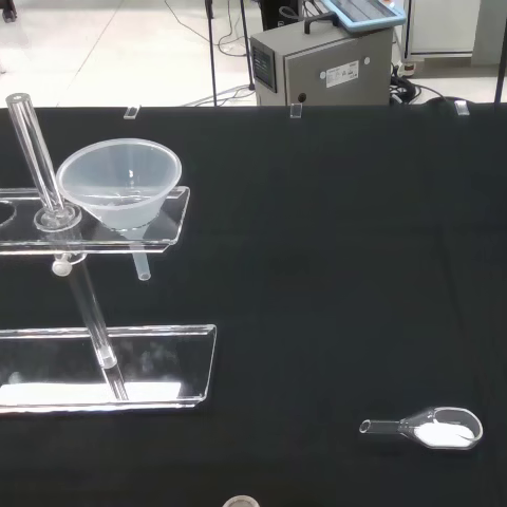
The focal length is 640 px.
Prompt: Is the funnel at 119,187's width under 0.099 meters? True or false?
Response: true

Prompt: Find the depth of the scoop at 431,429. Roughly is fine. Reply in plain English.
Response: 0.58 meters from the camera.

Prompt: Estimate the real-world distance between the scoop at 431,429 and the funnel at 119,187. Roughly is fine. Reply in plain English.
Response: Approximately 0.34 meters.

